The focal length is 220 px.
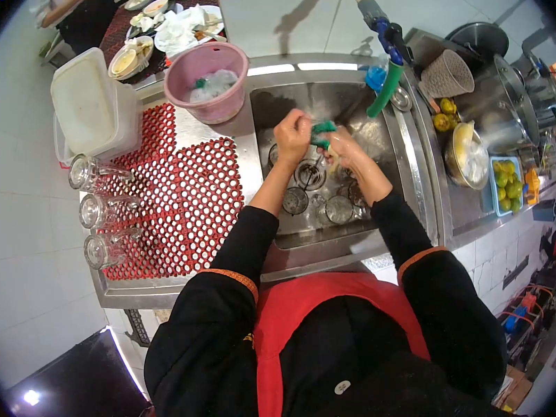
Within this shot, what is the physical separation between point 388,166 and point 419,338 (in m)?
0.499

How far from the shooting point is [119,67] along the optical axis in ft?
1.382

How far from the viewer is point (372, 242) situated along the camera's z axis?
0.477 meters

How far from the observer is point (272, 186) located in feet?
1.261

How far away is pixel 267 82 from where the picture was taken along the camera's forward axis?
0.477 metres

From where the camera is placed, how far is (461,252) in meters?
1.310

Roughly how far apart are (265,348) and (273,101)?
0.616 meters

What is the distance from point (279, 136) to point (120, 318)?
6.183ft

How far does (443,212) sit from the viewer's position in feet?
1.480

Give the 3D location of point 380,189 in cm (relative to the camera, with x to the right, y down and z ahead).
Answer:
(18.3, -3.4, 35.1)

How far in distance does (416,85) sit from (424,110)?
0.261 ft

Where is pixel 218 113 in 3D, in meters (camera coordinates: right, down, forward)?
(-0.122, -0.193, 0.395)

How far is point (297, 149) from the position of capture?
1.264 feet

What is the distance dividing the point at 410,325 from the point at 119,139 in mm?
582

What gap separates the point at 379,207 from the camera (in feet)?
1.171

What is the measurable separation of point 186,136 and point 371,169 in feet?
1.373

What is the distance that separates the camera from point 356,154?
0.368 m

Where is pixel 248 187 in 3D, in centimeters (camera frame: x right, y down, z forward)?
(-6.5, -4.5, 46.9)
